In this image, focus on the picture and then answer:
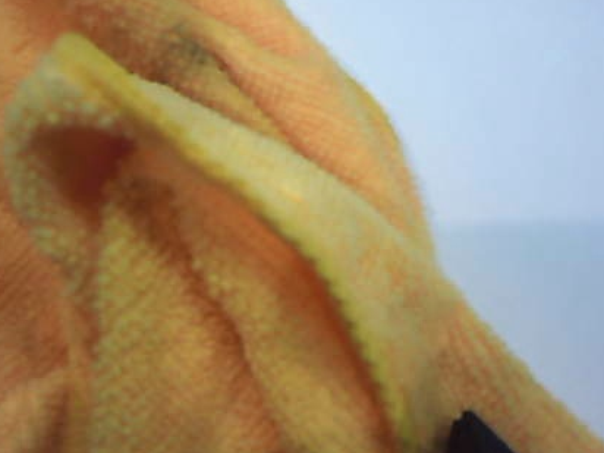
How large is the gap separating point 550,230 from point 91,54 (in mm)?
97

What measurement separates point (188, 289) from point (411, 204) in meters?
0.047

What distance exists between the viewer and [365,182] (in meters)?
0.124

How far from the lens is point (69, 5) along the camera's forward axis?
0.414 ft

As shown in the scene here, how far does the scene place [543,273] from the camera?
14.0 cm

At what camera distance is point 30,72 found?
0.130 metres

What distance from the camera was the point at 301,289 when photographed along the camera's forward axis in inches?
4.36

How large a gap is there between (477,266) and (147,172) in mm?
71

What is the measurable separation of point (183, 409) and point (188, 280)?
21mm

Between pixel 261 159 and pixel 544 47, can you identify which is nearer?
pixel 261 159

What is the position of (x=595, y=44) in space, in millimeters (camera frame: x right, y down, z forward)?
(63, -39, 144)

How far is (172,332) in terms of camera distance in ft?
0.370

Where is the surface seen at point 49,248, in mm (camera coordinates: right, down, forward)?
(-45, 4, 117)

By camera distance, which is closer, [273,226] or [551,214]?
[273,226]

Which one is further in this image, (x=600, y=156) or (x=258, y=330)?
(x=600, y=156)

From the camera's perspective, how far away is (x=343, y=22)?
5.75 inches

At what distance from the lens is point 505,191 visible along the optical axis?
142mm

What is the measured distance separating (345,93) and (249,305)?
0.149ft

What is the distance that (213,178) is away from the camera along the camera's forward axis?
0.108m

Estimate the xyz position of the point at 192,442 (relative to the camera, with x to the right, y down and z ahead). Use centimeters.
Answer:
(-1.8, 3.5, 11.1)
